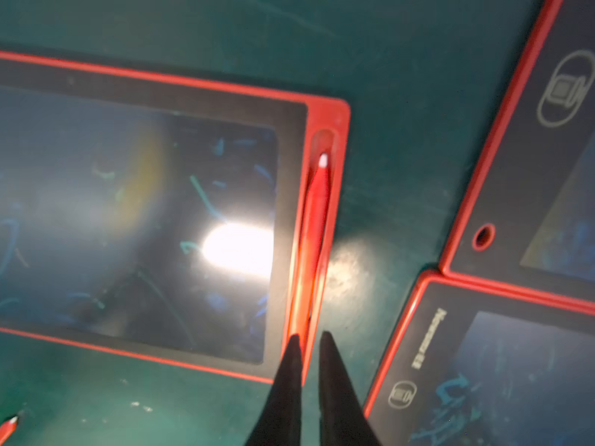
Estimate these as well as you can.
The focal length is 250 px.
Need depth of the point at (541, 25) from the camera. Approx. 7.1 cm.
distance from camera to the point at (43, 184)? Approx. 11.8 cm.
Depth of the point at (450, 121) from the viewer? Approx. 8.7 cm.
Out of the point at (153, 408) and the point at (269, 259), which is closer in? The point at (269, 259).
